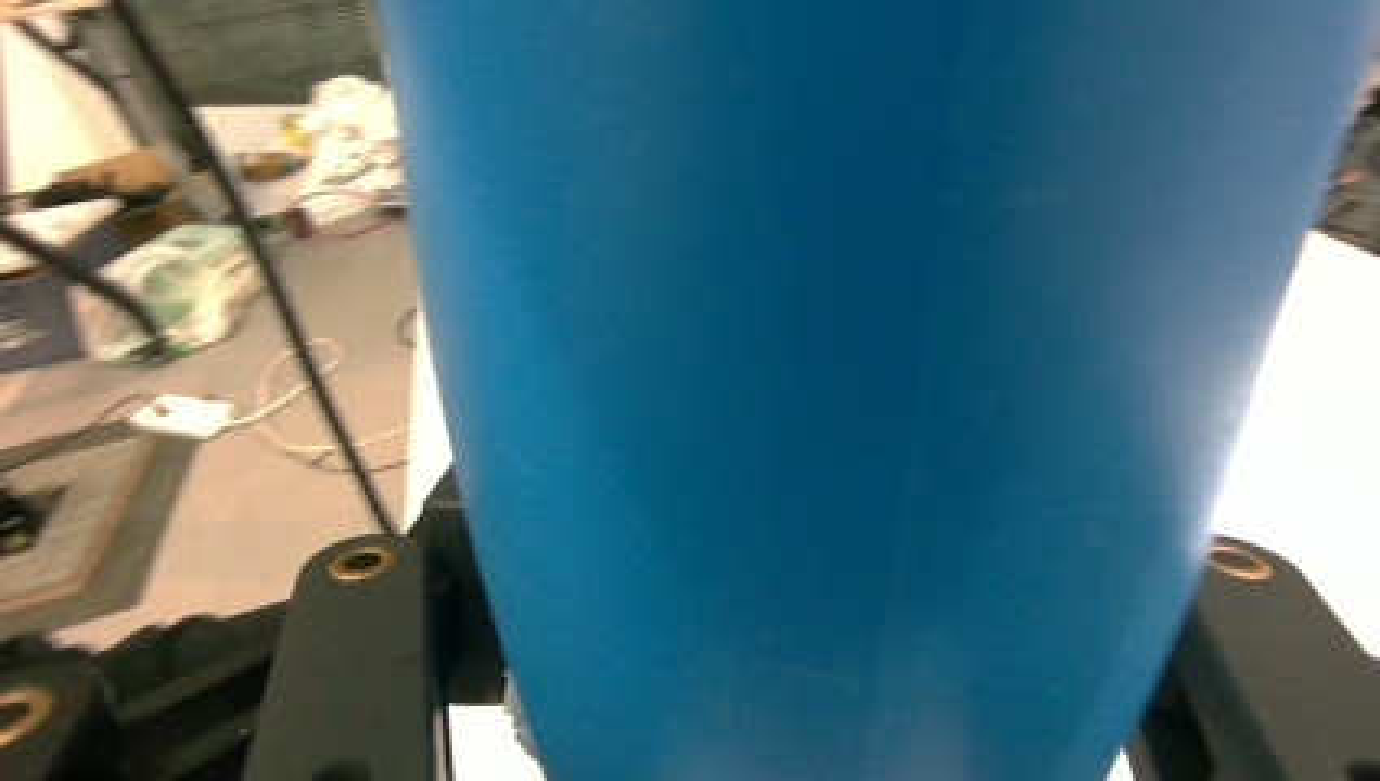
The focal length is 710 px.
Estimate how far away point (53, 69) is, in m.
2.513
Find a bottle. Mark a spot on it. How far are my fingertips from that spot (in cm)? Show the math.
Where the fingertips would meet: at (744, 431), depth ≈ 11.2 cm
Bottle: at (880, 375), depth ≈ 4.0 cm
Ahead = object depth - fingertip depth = 4.0 - 11.2 = -7.2 cm
Right of the fingertips ≈ 0.2 cm
Down from the fingertips ≈ -0.7 cm
Distance = √(ahead² + right² + down²) = √((-7.2)² + 0.2² + (-0.7)²) = 7.2 cm
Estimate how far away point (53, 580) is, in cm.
123.7
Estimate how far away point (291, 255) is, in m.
2.280
